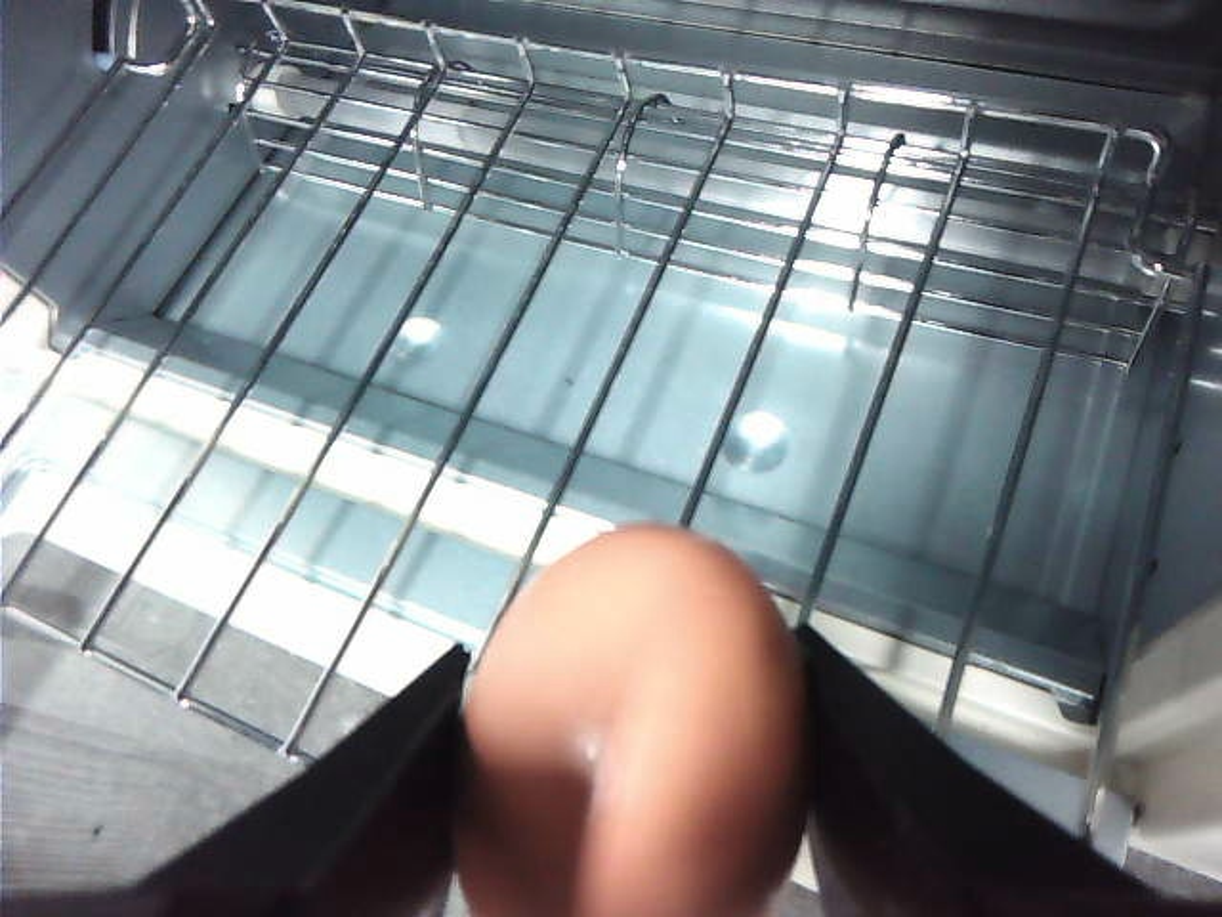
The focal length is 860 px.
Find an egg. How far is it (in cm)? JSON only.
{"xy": [634, 705], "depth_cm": 8.3}
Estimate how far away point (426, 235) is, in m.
0.263
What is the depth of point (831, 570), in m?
0.198
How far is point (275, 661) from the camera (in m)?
0.227
